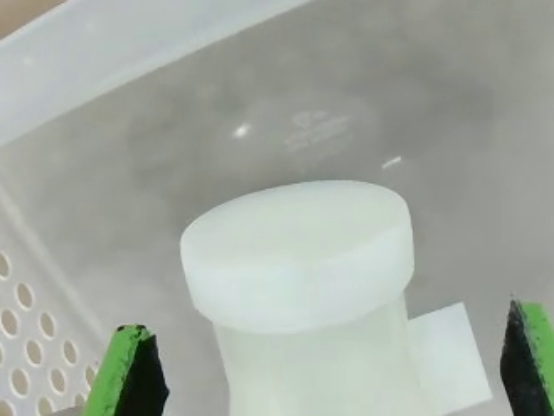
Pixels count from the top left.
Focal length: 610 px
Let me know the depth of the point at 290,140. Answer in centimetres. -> About 15.9 cm
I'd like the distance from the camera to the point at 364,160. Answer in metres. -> About 0.162 m
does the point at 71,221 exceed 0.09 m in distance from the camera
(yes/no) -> Yes
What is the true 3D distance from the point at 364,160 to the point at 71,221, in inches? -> About 3.3 in
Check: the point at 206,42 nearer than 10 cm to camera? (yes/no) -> Yes
